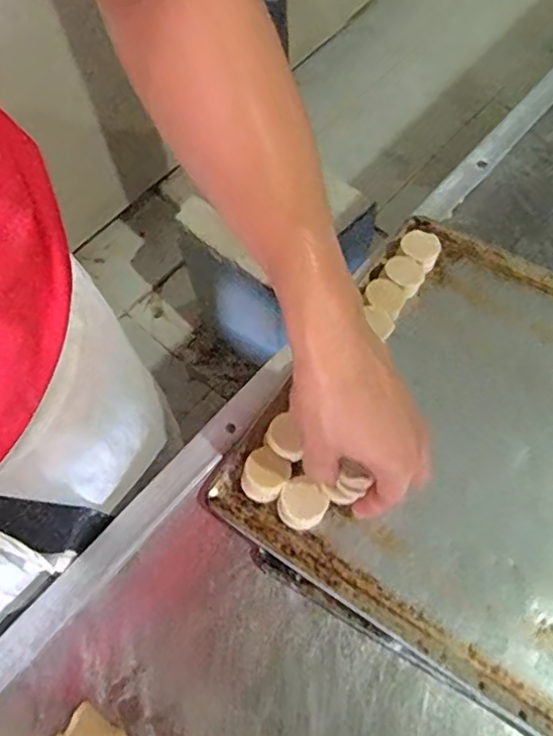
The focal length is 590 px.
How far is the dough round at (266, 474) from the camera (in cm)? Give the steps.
Edges: (277, 455), (249, 499)
Real size ≈ 3.9 cm
Size in pixels = √((277 - 249)² + (499 - 455)²) = 52 px
Distance = focal length · real size / size in pixels = 590 · 3.9 / 52 = 44.2 cm
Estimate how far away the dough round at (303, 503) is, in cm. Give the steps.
Edges: (281, 488), (322, 519)
Real size ≈ 3.7 cm
Size in pixels = √((322 - 281)² + (519 - 488)²) = 51 px
Distance = focal length · real size / size in pixels = 590 · 3.7 / 51 = 42.8 cm
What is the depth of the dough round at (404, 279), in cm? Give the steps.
Edges: (386, 261), (417, 292)
Real size ≈ 3.8 cm
Size in pixels = √((417 - 386)² + (292 - 261)²) = 44 px
Distance = focal length · real size / size in pixels = 590 · 3.8 / 44 = 51.0 cm
